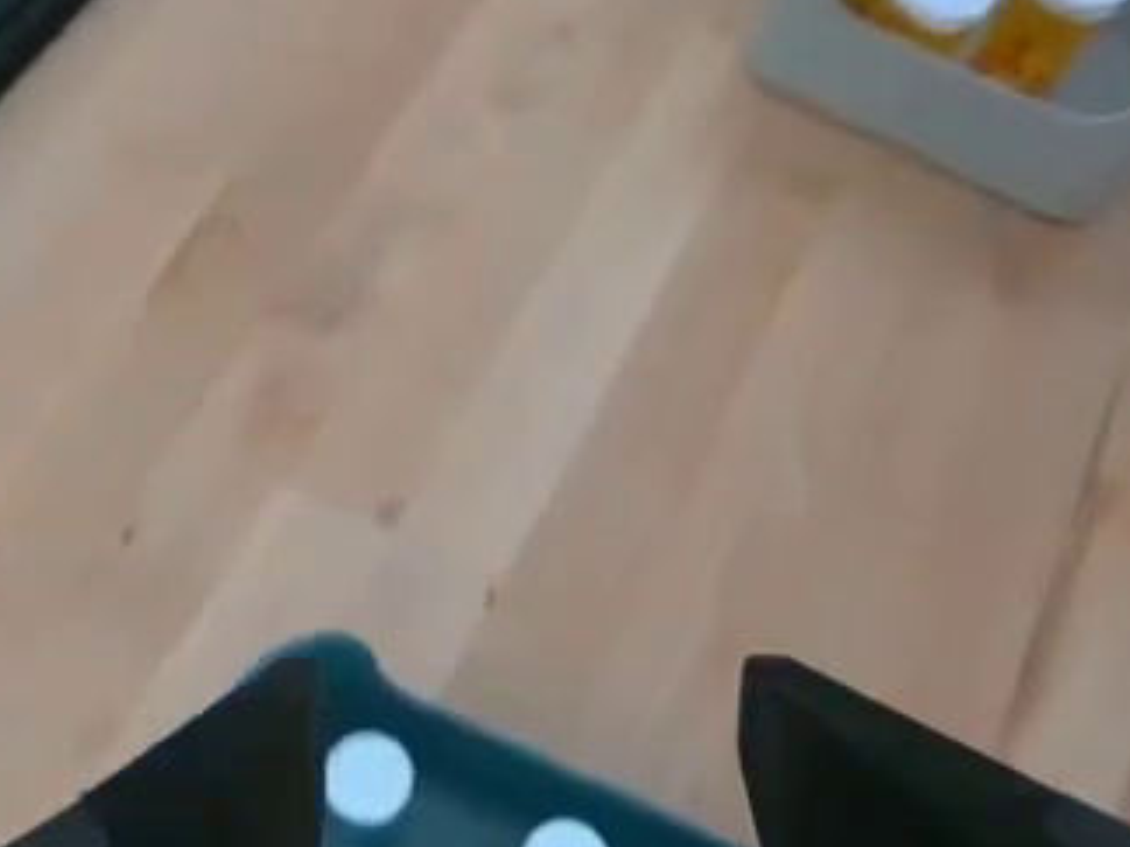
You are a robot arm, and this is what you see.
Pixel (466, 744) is 0.040 m above the table.
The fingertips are 0.293 m off the table.
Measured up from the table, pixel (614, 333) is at 0.000 m.
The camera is 0.400 m above the table.
